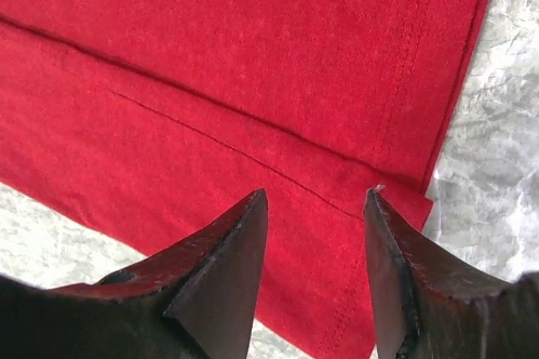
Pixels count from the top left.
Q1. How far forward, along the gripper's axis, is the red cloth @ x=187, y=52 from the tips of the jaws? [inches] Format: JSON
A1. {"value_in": 3.3}

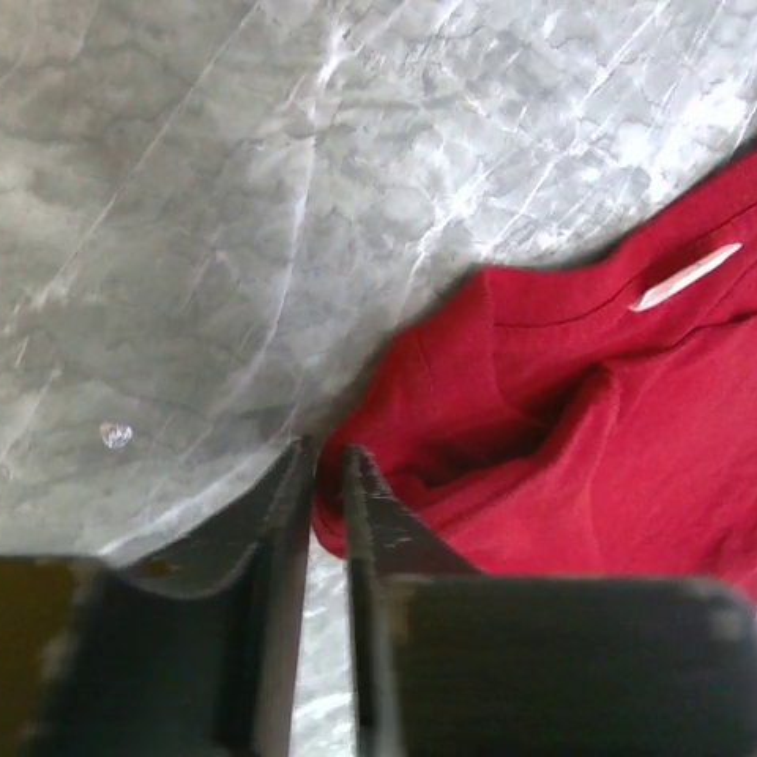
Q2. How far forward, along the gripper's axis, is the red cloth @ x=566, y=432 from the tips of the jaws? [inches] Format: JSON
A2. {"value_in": 1.0}

